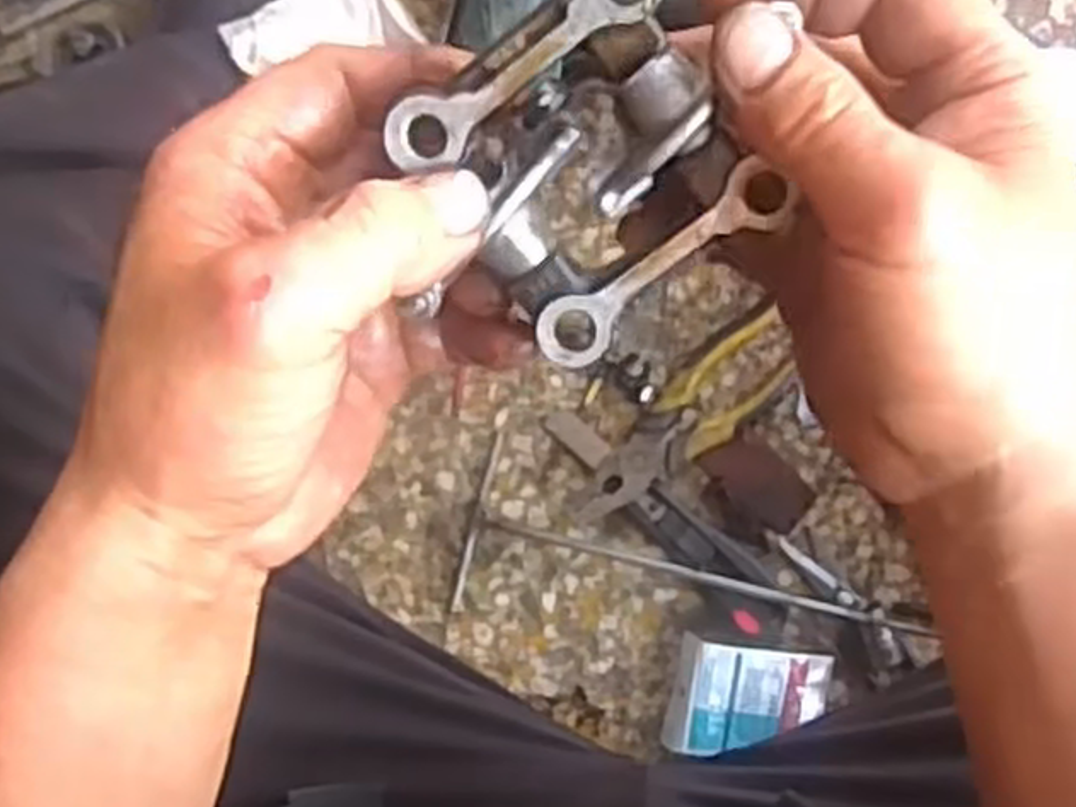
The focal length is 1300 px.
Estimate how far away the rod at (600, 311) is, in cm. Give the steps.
Opposite edges: (541, 358), (784, 180)
Physical size ≈ 7.0 cm
Size in the image = √((784 - 541)² + (358 - 180)²) = 301 px
Depth = focal length · physical size / size in the image = 1300 · 7.0 / 301 = 30.2 cm
